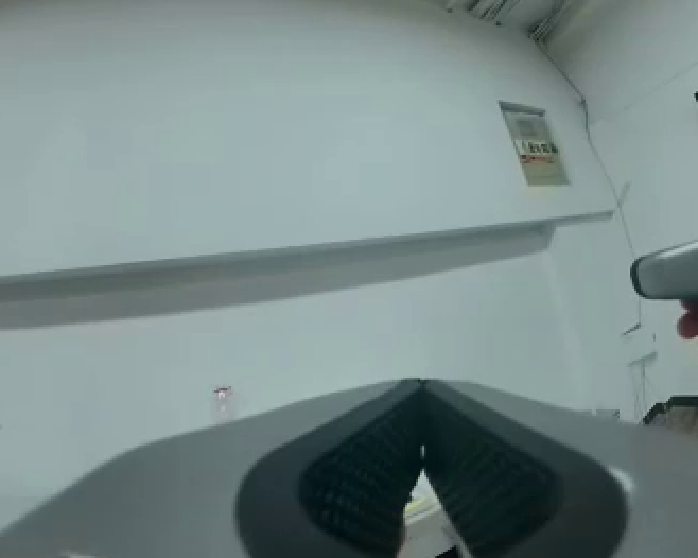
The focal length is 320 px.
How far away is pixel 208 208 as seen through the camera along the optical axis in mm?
995

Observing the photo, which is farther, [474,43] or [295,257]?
[474,43]

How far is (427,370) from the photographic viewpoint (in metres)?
1.248

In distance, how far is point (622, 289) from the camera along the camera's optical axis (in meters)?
1.522

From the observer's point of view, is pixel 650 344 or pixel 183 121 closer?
pixel 183 121

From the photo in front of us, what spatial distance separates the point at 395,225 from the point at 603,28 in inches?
82.81

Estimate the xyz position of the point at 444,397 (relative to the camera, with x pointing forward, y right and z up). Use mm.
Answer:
(99, 29, -39)

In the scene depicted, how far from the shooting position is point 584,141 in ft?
5.341

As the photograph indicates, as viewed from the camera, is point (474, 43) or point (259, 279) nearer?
point (259, 279)

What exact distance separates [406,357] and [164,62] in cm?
147.4

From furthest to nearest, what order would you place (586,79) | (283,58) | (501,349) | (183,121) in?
(586,79)
(501,349)
(283,58)
(183,121)

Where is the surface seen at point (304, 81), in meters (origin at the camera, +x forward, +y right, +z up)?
(1.156, -0.209, 0.781)

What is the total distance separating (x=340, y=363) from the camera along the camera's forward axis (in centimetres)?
117.4

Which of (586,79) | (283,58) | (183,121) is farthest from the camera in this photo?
(586,79)

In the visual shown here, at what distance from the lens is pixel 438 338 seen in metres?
1.288

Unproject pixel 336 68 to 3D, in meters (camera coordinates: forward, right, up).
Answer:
(1.206, -0.089, 0.889)

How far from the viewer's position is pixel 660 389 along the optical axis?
1.418 meters

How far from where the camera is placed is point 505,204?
1.317 metres

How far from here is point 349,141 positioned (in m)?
1.163

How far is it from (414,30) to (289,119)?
0.965m

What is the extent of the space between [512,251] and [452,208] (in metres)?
0.508

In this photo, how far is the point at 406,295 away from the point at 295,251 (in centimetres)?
47.2

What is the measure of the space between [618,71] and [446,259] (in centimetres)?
179.2
